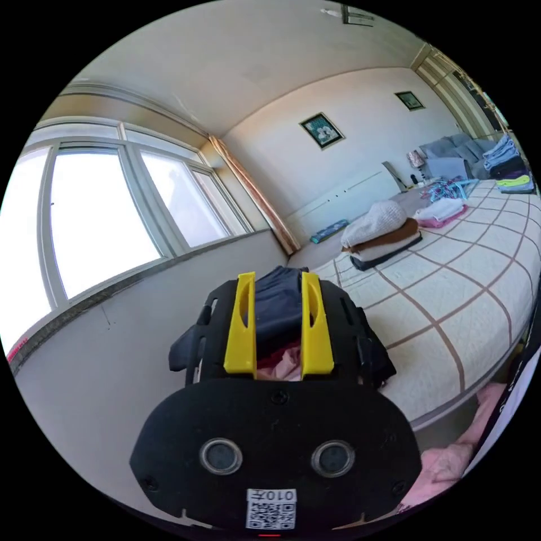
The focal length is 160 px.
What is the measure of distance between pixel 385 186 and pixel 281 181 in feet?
5.88

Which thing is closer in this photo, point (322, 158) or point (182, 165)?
point (182, 165)

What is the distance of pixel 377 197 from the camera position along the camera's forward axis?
81.48 inches

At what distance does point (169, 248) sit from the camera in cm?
107.4

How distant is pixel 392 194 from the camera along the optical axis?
6.431ft

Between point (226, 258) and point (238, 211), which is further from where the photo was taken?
point (238, 211)

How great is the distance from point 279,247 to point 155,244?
1765 mm

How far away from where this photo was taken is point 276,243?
2402 millimetres

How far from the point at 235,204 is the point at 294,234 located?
1.12m

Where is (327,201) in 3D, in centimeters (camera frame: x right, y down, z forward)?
(92.1, -123.4, 237.1)

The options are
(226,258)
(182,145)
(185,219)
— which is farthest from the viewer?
(182,145)

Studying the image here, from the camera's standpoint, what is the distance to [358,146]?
74.17 inches

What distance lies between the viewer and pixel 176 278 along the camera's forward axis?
0.62 m

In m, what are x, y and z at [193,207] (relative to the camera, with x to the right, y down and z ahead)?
(-0.876, -0.763, 1.539)

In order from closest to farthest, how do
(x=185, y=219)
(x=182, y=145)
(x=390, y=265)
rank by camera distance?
(x=390, y=265), (x=185, y=219), (x=182, y=145)

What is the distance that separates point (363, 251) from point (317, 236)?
1.64 metres

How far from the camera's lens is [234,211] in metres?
2.35

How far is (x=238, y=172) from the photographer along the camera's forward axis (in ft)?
6.95

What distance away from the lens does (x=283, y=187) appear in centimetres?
247.6

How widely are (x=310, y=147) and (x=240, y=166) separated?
1236 millimetres

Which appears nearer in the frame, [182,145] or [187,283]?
[187,283]

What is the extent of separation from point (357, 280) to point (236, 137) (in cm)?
322.9

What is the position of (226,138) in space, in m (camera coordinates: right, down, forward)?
(-0.873, -2.625, 2.284)
